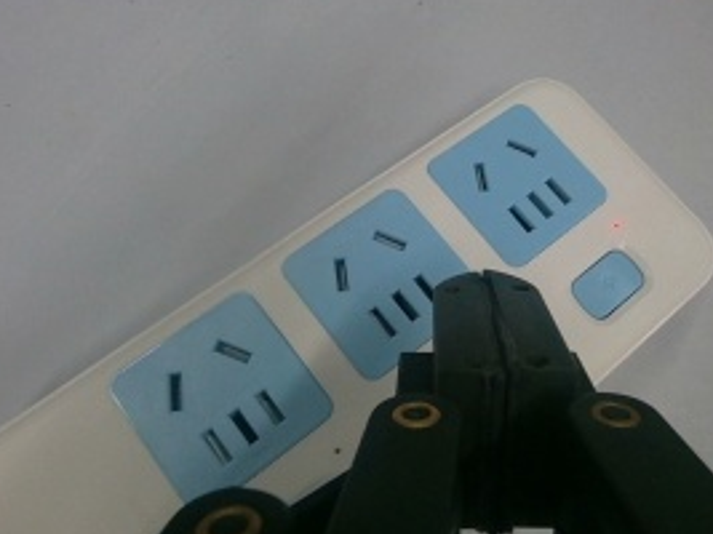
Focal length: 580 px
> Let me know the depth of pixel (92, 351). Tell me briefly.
Approximately 6.1 inches.
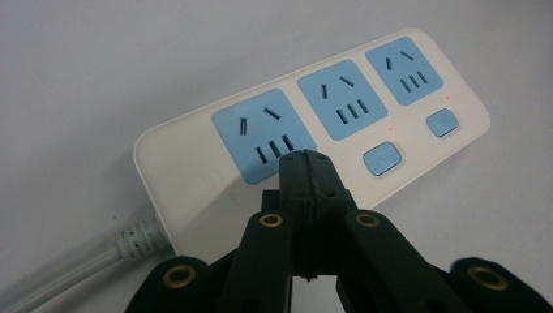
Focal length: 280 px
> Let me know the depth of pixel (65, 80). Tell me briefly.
Approximately 5.4 inches.
